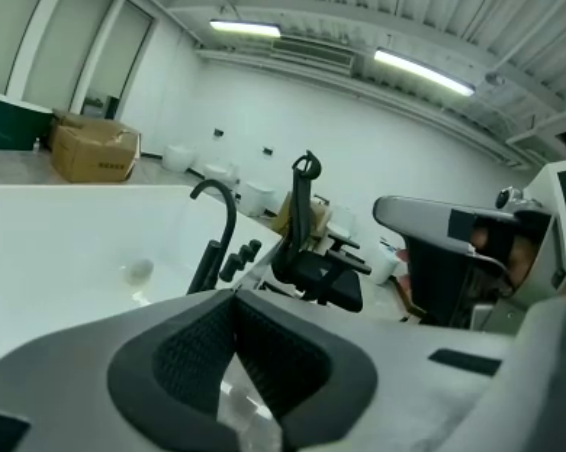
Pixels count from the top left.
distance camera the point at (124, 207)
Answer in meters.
around 0.89 metres

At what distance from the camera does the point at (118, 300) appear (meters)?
around 0.86 metres

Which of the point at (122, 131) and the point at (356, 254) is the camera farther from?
the point at (356, 254)

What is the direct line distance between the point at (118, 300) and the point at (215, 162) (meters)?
around 3.53 metres

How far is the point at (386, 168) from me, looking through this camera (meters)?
around 3.49 metres

